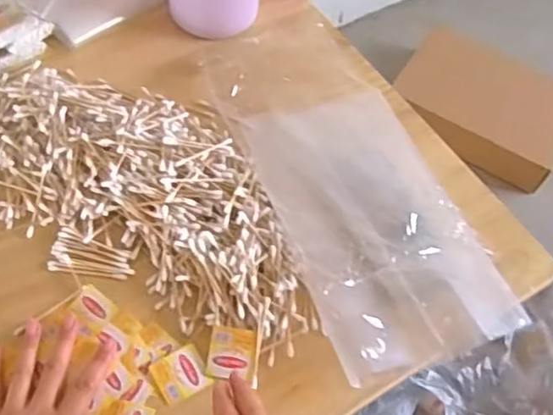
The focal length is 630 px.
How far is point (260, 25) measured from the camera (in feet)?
2.493

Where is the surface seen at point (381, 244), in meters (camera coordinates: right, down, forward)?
(0.096, 0.034, 0.589)

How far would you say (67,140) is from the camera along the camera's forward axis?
59.9 centimetres

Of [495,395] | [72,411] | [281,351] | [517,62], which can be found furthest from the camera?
[517,62]

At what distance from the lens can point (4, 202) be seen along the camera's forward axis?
590 mm

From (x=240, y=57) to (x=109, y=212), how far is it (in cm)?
23.9

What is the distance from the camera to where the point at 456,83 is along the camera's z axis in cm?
137.0

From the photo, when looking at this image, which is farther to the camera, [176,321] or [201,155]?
[201,155]

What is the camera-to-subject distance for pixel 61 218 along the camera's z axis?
58.4 cm

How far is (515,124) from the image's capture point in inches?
53.92

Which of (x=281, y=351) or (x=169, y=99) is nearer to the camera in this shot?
(x=281, y=351)

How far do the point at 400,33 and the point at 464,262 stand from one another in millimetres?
937

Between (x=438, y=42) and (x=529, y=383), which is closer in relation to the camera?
(x=529, y=383)

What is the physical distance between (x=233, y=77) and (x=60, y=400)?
379 millimetres

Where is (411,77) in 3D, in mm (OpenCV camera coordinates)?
(288, -277, 1365)

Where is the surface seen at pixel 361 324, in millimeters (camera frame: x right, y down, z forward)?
(72, 101, 548)

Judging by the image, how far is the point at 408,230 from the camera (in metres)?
0.594

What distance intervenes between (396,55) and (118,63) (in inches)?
32.35

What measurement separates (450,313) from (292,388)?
5.97 inches

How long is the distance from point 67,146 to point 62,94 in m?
0.066

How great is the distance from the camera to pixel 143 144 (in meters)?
0.601

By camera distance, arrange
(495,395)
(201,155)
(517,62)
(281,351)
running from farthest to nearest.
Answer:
1. (517,62)
2. (495,395)
3. (201,155)
4. (281,351)

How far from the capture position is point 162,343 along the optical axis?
1.785 feet
